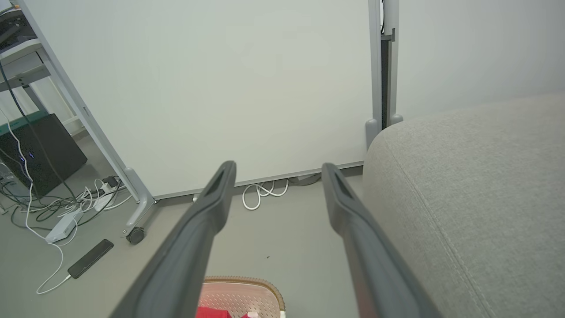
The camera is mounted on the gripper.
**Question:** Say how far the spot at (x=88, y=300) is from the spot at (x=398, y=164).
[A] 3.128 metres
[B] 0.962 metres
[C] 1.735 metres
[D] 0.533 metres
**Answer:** [B] 0.962 metres

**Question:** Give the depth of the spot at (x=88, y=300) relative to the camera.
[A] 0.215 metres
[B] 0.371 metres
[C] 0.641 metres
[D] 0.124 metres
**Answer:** [C] 0.641 metres

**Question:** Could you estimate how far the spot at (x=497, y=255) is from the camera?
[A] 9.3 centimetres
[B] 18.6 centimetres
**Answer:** [B] 18.6 centimetres

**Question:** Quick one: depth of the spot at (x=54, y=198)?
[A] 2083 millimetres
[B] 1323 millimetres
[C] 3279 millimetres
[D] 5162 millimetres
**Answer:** [B] 1323 millimetres

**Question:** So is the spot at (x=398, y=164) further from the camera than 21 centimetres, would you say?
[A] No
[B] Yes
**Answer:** [B] Yes

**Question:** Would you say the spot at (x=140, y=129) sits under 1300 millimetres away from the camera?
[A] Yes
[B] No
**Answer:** [A] Yes

